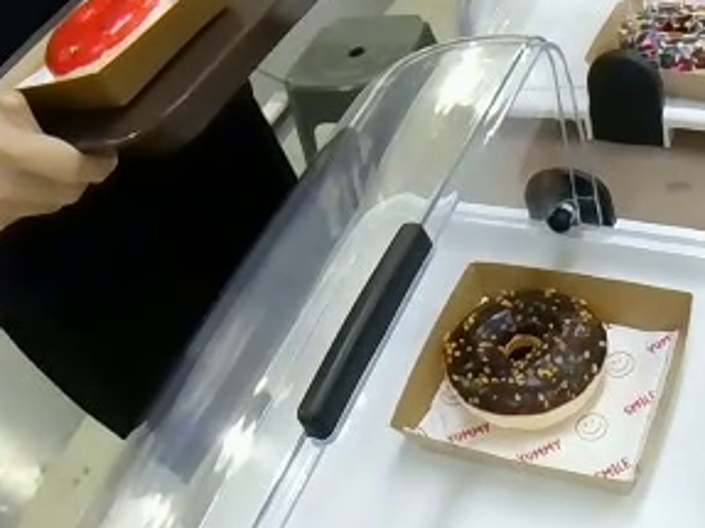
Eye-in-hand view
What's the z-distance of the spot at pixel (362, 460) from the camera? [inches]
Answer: It's about 19.9 inches away.
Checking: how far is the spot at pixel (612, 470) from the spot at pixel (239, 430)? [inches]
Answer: The distance is about 8.7 inches.
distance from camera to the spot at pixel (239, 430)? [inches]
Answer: Maybe 12.9 inches.
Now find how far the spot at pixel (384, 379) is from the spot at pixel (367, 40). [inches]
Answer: About 55.4 inches apart.
